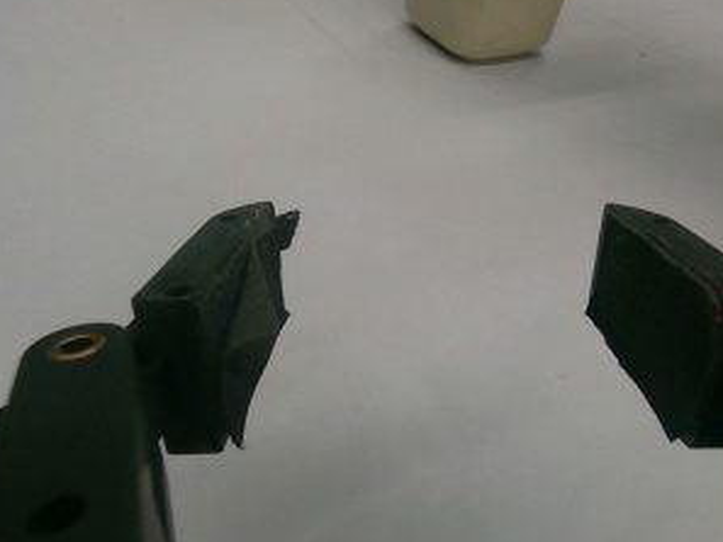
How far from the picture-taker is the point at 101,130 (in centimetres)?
24.2

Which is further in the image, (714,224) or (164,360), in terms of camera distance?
(714,224)

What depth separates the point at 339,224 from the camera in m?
0.211

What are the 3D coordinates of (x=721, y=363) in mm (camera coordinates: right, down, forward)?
(52, 13, 71)

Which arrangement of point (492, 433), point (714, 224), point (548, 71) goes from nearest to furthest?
1. point (492, 433)
2. point (714, 224)
3. point (548, 71)

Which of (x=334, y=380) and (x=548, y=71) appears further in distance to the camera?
(x=548, y=71)

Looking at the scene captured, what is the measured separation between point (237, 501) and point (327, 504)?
0.073 ft

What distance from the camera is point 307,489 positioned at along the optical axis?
0.452 ft

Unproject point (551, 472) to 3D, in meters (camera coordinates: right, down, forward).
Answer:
(0.054, 0.057, 0.145)

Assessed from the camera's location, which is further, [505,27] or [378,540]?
[505,27]

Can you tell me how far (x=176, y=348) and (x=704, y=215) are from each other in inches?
9.90

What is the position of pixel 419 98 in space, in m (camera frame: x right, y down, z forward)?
(0.033, -0.095, 0.289)

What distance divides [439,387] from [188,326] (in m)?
0.101

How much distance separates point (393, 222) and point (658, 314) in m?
0.139

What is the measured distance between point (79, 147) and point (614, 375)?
22.8 cm

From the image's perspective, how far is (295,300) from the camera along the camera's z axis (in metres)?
0.182

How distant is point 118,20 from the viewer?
1.042 feet

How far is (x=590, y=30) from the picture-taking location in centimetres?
39.2

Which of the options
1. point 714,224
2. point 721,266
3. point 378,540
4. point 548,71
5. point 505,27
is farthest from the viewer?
point 548,71

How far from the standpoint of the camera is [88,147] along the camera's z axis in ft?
0.760

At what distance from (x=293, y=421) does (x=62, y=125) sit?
0.581 feet

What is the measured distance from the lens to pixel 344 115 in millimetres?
269

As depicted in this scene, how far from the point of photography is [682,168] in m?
0.265
